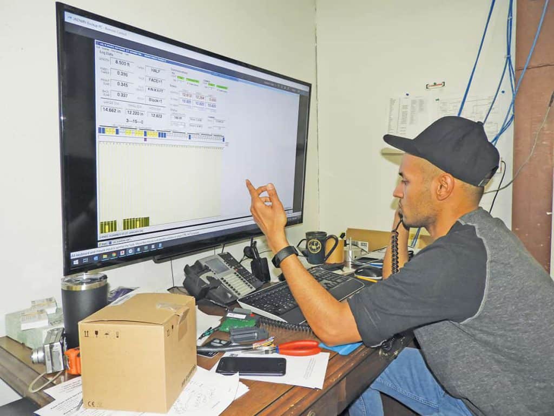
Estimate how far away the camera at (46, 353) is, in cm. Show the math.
Opposite edges: (50, 329), (50, 373)
Real span ≈ 10.3 cm
Span in pixels = 373 - 329 = 44 px
Focal length ≈ 400 px
Depth = focal length × real span / span in pixels = 400 × 10.3 / 44 = 93.6 cm
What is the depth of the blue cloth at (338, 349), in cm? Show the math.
Opposite edges: (319, 345), (361, 345)
Real span ≈ 10.9 cm
Span in pixels = 361 - 319 = 42 px
Depth = focal length × real span / span in pixels = 400 × 10.9 / 42 = 103.8 cm
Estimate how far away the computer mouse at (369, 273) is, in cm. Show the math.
Opposite edges: (354, 271), (382, 275)
Real span ≈ 11.6 cm
Span in pixels = √((382 - 354)² + (275 - 271)²) = 28 px
Depth = focal length × real span / span in pixels = 400 × 11.6 / 28 = 165.7 cm
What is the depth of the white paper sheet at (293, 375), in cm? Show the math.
Opposite edges: (222, 356), (329, 357)
Real span ≈ 24.8 cm
Span in pixels = √((329 - 222)² + (357 - 356)²) = 107 px
Depth = focal length × real span / span in pixels = 400 × 24.8 / 107 = 92.7 cm
